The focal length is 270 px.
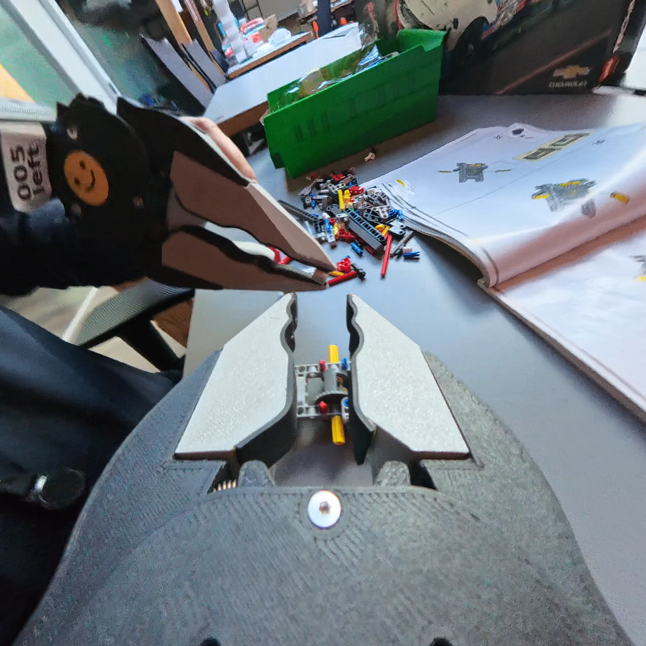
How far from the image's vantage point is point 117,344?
5.318 ft

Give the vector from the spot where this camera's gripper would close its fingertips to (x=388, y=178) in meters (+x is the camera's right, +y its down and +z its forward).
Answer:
(0.092, -0.188, 0.226)

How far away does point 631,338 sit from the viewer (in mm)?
158

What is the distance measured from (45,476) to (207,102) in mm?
1341

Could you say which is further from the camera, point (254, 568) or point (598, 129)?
point (598, 129)

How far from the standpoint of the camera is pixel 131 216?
0.154m

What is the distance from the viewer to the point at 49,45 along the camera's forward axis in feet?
9.751

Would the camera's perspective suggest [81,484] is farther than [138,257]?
Yes

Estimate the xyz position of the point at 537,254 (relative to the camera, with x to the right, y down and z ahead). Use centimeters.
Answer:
(16.0, -5.1, 20.2)

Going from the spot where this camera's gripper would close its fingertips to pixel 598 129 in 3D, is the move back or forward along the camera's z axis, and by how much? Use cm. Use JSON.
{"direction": "forward", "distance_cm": 11.8}

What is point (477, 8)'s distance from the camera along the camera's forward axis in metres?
0.398

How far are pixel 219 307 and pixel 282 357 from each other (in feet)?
0.849

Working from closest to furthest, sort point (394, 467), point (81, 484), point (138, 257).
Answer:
point (394, 467)
point (138, 257)
point (81, 484)

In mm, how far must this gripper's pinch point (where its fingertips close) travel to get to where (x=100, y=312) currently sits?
462

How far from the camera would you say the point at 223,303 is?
1.069 feet

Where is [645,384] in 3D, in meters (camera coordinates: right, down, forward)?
(0.170, 0.032, 0.143)

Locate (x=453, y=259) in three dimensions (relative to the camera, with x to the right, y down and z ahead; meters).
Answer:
(0.121, -0.059, 0.251)

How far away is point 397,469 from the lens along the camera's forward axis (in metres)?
0.059

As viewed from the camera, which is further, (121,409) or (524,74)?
(524,74)

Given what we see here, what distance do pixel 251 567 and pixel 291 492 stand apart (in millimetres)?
12

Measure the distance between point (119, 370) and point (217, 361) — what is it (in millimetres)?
278

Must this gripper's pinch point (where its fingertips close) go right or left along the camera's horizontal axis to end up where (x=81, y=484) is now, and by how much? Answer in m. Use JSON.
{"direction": "left", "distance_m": 0.179}

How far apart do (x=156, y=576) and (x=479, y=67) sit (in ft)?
2.167

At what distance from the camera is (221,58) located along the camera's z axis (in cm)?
369.5

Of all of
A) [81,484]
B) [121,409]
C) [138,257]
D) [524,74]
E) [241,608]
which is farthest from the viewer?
[524,74]

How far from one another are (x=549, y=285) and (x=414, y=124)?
399 mm

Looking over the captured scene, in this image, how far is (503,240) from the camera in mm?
208
